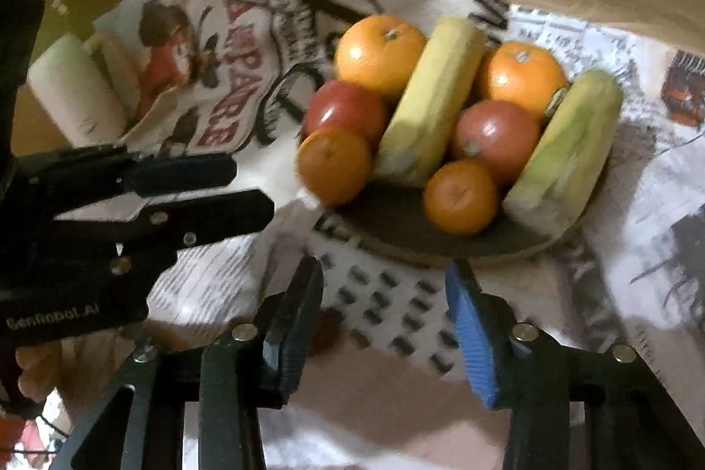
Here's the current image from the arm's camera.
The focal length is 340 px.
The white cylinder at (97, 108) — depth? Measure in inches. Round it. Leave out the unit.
11
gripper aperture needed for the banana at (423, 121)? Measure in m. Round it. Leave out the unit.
0.03
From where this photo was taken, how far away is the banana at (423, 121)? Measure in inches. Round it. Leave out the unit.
7
